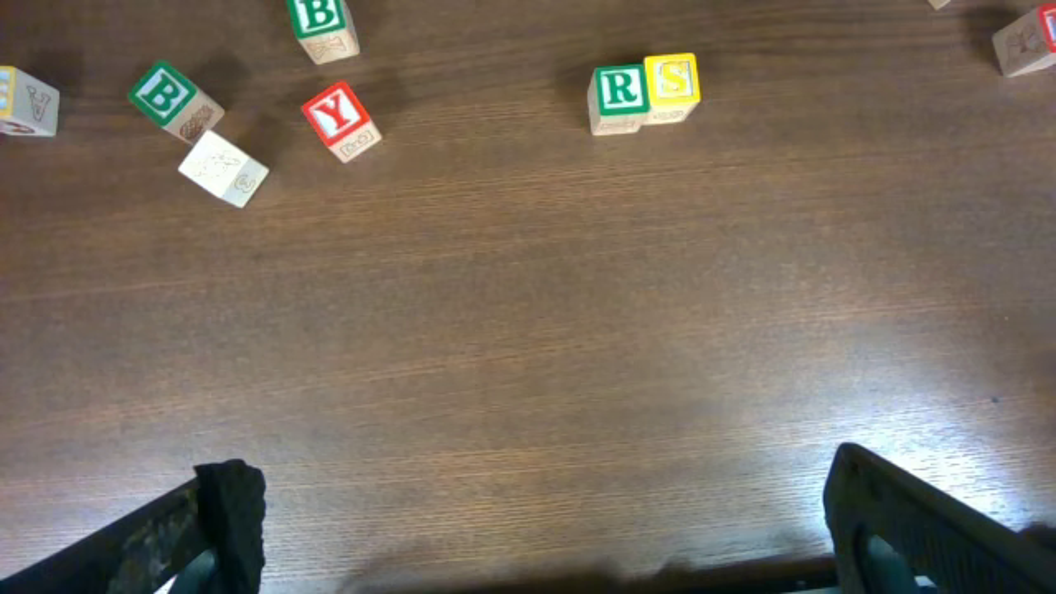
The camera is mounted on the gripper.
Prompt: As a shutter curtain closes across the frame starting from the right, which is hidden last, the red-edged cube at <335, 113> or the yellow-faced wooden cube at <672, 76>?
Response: the red-edged cube

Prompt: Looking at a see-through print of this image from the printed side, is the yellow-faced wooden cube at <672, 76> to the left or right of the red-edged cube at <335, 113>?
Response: right

